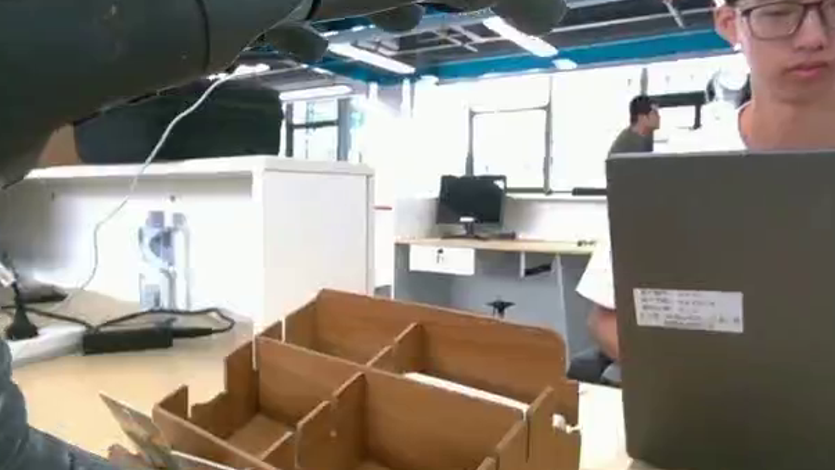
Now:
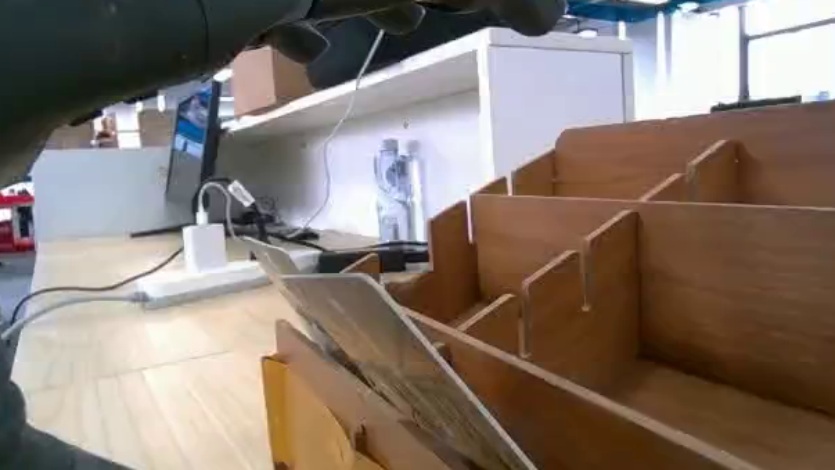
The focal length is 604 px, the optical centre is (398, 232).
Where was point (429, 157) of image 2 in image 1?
[194, 229]
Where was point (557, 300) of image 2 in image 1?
[317, 433]
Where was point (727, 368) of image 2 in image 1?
[408, 466]
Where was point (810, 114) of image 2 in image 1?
[455, 318]
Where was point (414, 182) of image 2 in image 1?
[178, 253]
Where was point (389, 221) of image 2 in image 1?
[152, 289]
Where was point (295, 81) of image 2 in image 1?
[59, 145]
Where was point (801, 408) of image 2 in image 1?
out of view
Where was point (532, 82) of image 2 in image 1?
[297, 197]
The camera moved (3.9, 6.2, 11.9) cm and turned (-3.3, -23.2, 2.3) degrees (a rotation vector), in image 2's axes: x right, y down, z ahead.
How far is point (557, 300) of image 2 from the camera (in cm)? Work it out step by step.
In image 1: (317, 433)
Lens distortion: small
Corrected for the turn = (317, 433) rotated by (3.3, 23.2, -2.3) degrees = (573, 398)
Parallax in y = 398 - 300 = 98 px
Pixels from centre = 398 - 232 = 166 px
Depth = (focal length · move down - pixels from centre · move ahead) / parallax = (604 · 6.2 - 166 · 11.9) / 98 = (3744.8 - 1975.4) / 98 = 1769.4 / 98 = 18.1 cm
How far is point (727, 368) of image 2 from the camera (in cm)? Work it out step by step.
In image 1: (408, 466)
Lens distortion: small
Corrected for the turn = (408, 466) rotated by (3.3, 23.2, -2.3) degrees = (676, 441)
Parallax in y = 441 - 368 = 73 px
Pixels from centre = 441 - 232 = 209 px
Depth = (focal length · move down - pixels from centre · move ahead) / parallax = (604 · 6.2 - 209 · 11.9) / 73 = (3744.8 - 2487.1) / 73 = 1257.7 / 73 = 17.2 cm
